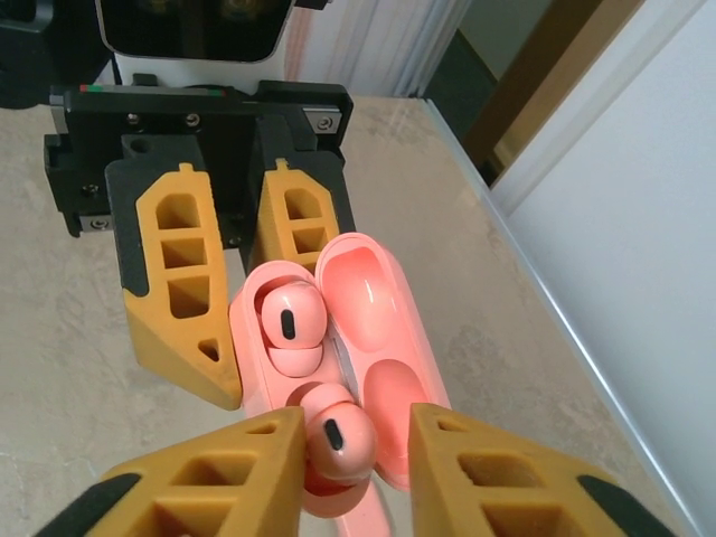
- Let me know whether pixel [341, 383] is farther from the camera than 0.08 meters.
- yes
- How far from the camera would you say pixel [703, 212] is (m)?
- It's about 0.524 meters away.
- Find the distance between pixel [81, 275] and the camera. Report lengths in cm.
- It's about 43.8 centimeters away.
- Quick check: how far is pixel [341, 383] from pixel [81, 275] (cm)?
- It's about 42.9 centimeters.
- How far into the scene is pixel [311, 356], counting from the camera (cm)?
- 10.5 centimeters, roughly.
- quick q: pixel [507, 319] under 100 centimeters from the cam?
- yes
